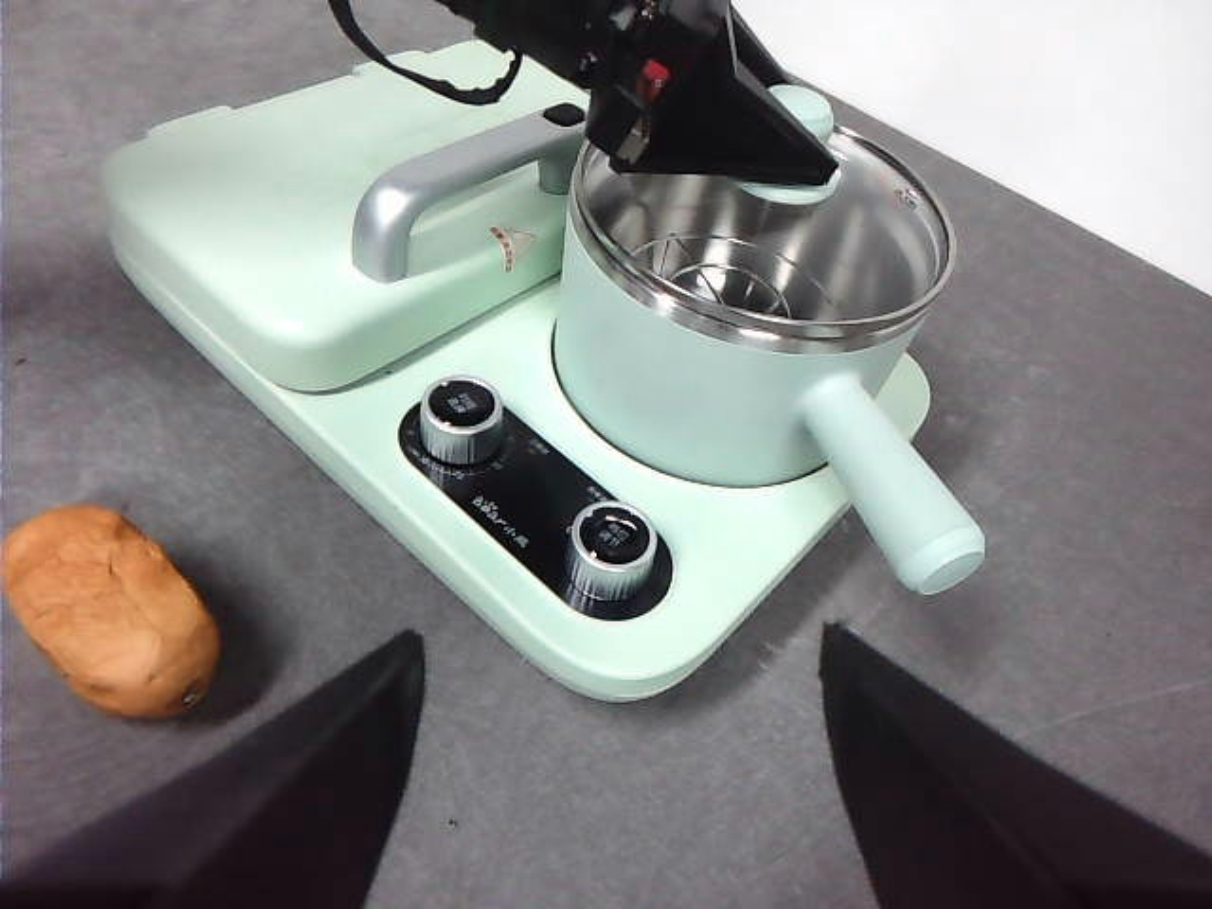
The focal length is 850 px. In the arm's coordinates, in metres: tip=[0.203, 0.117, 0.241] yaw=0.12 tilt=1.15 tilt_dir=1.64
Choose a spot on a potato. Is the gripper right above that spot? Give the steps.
Potato: pixel (108, 610)
Going straight down, the gripper lands: below the picture
Error right in the picture ≈ -0.159 m
Error up in the picture ≈ 0.105 m
Picture right, in the arm's axes = (cos(yaw), sin(yaw)) = (cos(0.12), sin(0.12)) = (0.993, 0.120)
Picture up, in the arm's axes = (-sin(yaw), cos(yaw)) = (-0.120, 0.993)
Move = error right × picture right + error up × picture up = -0.159 × (0.993, 0.120) + 0.105 × (-0.120, 0.993) = (-0.170, 0.085) m
Target = tip + move = (0.203, 0.117) + (-0.170, 0.085) = (0.033, 0.202) m
Distance to move = √((-0.170)² + 0.085²) = 0.190 m
Lined up (within 0.02 m)? 0.190 ≥ 0.02, so no
